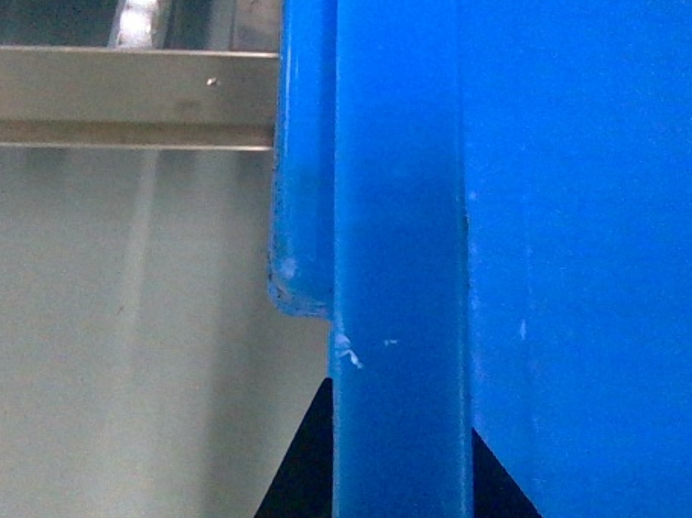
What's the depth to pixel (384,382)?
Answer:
Somewhere near 6.7 cm.
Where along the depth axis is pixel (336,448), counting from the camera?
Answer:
About 7.5 cm from the camera.
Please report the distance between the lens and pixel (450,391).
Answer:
Depth: 6.8 cm.
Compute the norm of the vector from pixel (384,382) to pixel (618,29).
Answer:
approx 24.5 cm
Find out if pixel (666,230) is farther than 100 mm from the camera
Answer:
Yep.
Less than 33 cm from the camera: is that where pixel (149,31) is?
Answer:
Nope.
